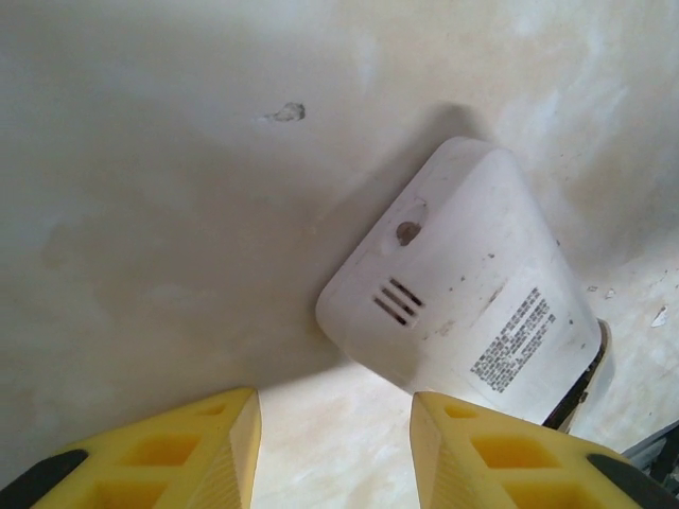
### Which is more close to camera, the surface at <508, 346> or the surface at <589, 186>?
surface at <508, 346>

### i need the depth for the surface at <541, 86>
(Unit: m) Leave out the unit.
0.100

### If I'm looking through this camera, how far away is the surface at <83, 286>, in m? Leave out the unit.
0.066

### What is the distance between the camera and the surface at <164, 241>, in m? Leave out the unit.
0.070

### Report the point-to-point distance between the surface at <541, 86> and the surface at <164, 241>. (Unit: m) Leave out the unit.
0.093

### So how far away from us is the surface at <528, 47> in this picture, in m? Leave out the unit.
0.094

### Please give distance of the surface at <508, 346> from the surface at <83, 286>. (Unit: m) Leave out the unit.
0.090

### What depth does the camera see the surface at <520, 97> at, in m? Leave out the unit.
0.098

